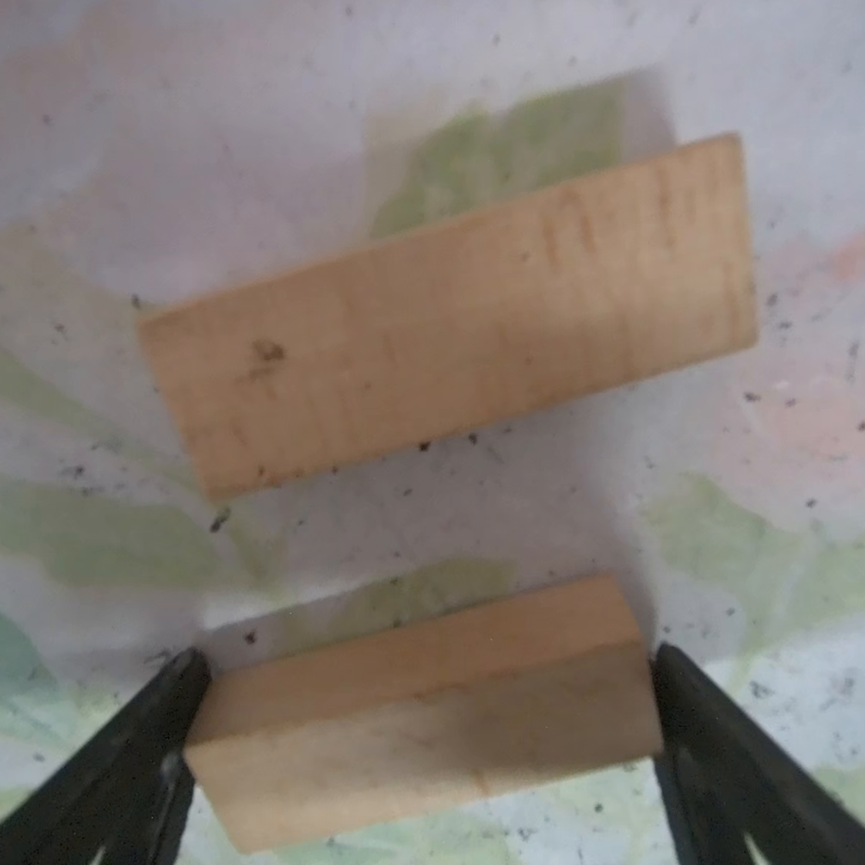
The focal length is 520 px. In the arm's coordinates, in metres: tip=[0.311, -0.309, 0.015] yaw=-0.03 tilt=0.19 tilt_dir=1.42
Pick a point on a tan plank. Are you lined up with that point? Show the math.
Tan plank: at (424, 710)
Where the gripper would land: (427, 686)
Gap right in the image ≈ 0.000 m
Gap up in the image ≈ 0.008 m, after correcting for the viewing angle (in raw pixels, the point is below the landing spot)
Image right, in the arm's axes = (cos(yaw), sin(yaw)) = (cos(-0.03), sin(-0.03)) = (1.000, -0.030)
Image up, in the arm's axes = (-sin(yaw), cos(yaw)) = (0.030, 1.000)
Move = gap right * image right + gap up * image up = 0.000 * (1.000, -0.030) + 0.008 * (0.030, 1.000) = (0.000, 0.008) m
Target = tip + move = (0.311, -0.309) + (0.000, 0.008) = (0.311, -0.301) m
Length of the move = sqrt(0.000^2 + 0.008^2) = 0.008 m
Lined up (within 0.02 m)? 0.008 < 0.02, so yes
